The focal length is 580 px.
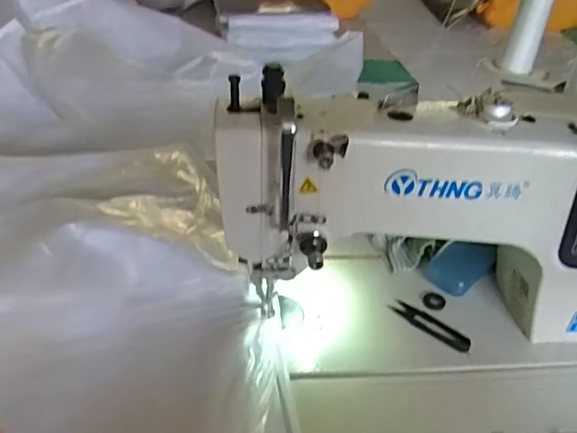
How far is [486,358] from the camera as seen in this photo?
0.57 meters

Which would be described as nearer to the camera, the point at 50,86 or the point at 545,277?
the point at 545,277

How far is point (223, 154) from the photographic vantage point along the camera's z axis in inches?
18.56

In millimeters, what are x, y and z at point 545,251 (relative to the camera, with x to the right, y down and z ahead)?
(238, 32, 519)

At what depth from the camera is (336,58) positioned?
2.25 meters

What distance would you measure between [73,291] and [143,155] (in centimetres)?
32.2

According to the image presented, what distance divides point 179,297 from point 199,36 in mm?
1542

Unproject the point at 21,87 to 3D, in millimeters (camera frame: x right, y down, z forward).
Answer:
(-661, -316, 1578)

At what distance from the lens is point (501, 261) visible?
0.64 meters

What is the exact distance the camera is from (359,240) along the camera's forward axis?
0.72 m

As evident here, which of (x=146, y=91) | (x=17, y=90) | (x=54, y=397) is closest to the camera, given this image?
(x=54, y=397)

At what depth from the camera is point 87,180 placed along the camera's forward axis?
0.78 meters

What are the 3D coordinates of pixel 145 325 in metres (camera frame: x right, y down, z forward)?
(-0.139, 0.108, 0.585)

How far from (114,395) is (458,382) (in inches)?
12.75

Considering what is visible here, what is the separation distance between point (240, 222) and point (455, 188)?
0.19 m

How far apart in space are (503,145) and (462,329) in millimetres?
216

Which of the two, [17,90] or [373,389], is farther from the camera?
[17,90]

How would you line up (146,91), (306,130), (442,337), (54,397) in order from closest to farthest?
1. (306,130)
2. (54,397)
3. (442,337)
4. (146,91)

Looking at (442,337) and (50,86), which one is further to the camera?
(50,86)

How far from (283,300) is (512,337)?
25.0cm

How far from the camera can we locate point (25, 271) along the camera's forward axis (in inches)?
22.21

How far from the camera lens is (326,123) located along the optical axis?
474 millimetres

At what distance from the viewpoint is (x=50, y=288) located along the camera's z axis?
1.867ft
